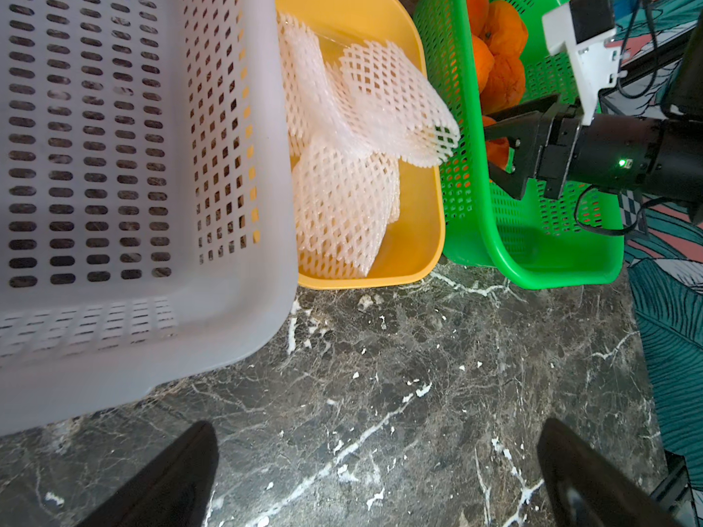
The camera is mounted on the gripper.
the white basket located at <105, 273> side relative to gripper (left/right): left
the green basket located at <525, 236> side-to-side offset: 8.2 inches to the right
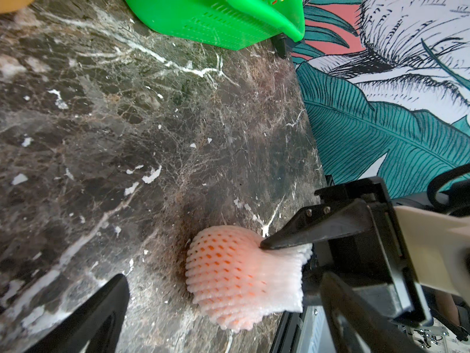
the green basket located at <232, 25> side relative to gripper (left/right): right
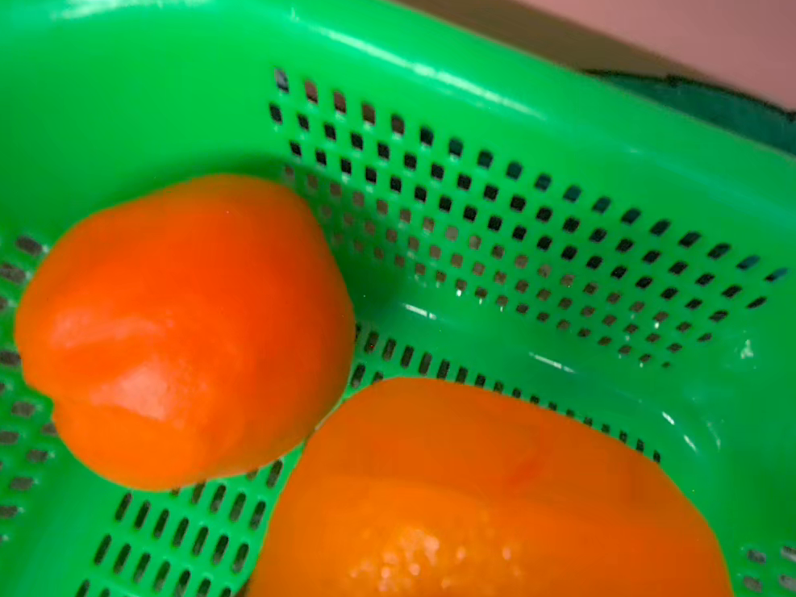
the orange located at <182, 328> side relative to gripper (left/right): left
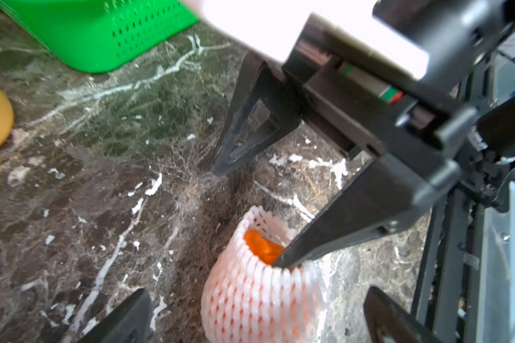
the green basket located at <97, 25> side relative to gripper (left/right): left
